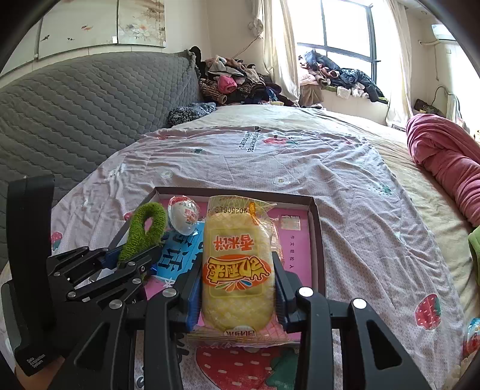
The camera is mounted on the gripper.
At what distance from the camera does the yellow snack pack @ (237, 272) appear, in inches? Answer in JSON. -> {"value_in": 3.6}
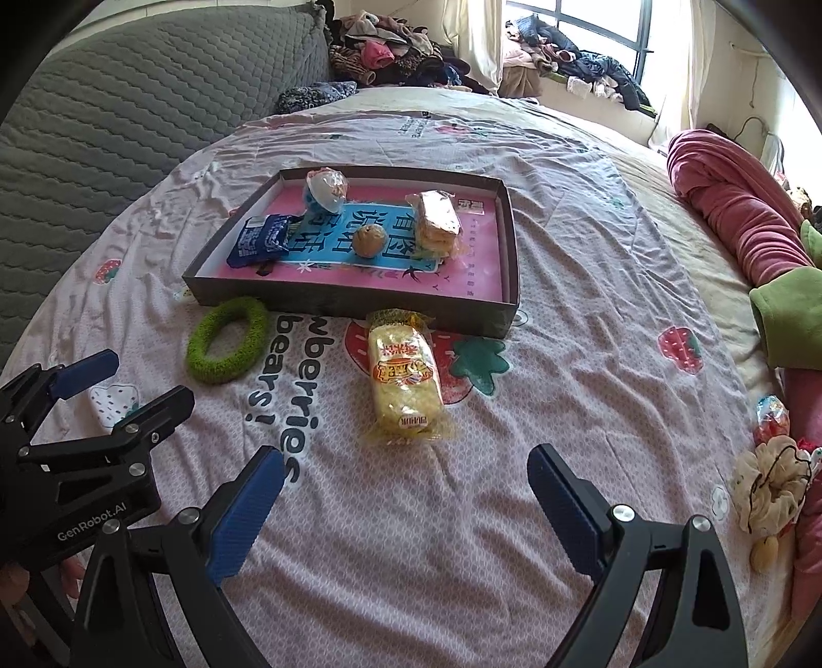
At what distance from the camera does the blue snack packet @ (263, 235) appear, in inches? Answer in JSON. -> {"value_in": 11.0}
